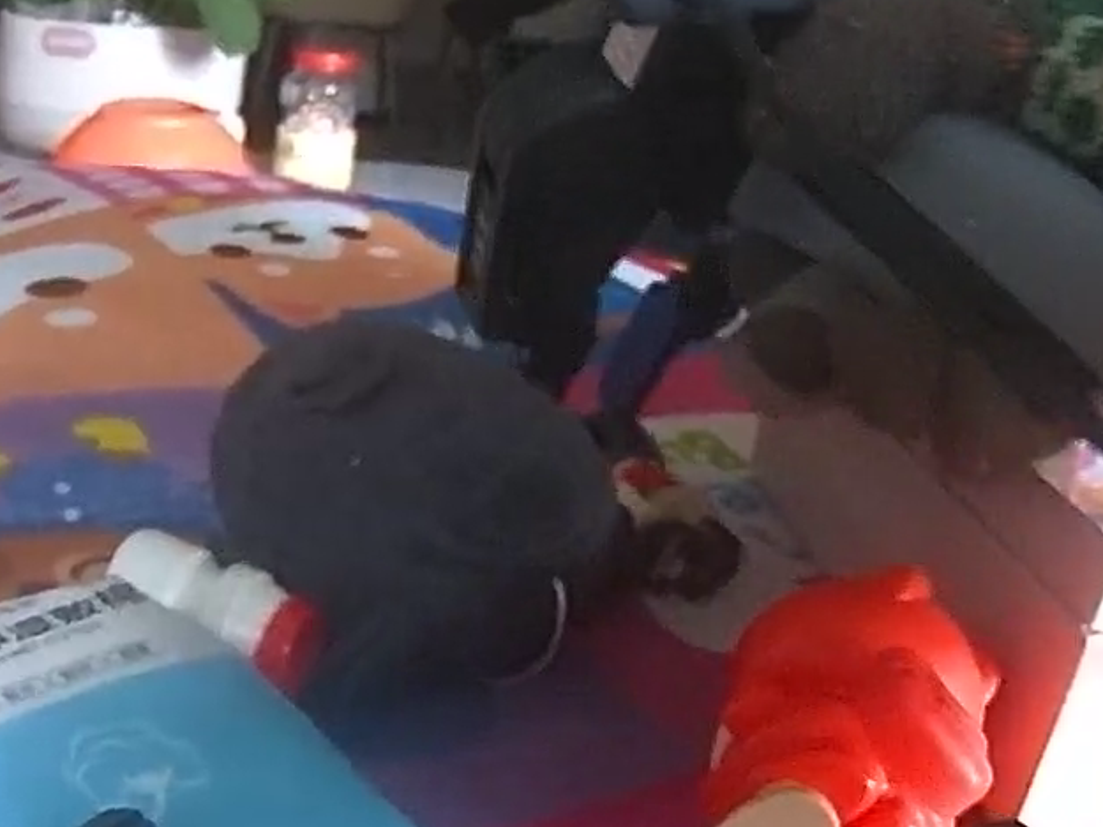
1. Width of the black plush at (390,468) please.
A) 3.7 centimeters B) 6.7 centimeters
B
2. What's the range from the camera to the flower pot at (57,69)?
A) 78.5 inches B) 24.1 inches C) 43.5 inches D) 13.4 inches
C
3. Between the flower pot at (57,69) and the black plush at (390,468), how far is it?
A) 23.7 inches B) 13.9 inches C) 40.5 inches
C
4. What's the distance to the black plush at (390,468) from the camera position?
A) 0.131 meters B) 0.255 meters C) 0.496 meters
B
